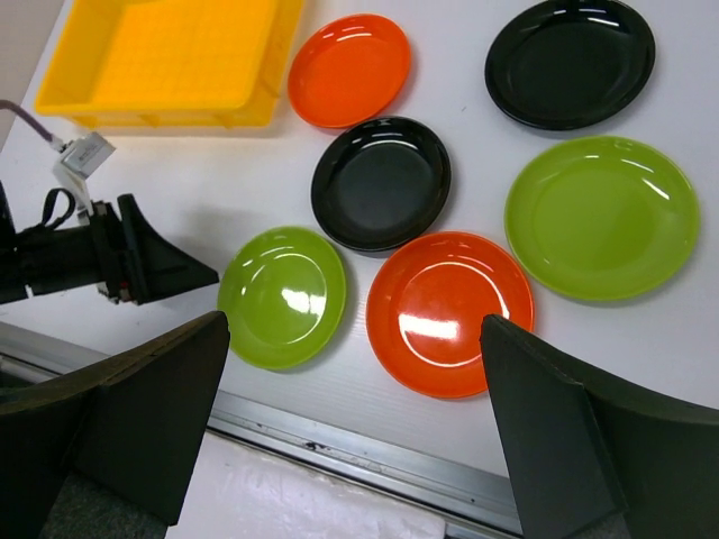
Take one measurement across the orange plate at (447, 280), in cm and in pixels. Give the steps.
Real span ≈ 15.1 cm
Edge pixels: (395, 378), (496, 246)
Span in the image = √((496 − 395)² + (378 − 246)²) = 166 px
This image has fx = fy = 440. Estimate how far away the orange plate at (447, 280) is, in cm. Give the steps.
Depth = focal length × real span / span in the image = 440 × 15.1 / 166 = 40.0 cm
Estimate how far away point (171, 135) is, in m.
0.593
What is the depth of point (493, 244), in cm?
40.1
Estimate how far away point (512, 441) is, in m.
0.115
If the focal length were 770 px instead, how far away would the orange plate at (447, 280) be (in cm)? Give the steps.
Depth = focal length × real span / span in the image = 770 × 15.1 / 166 = 70.0 cm
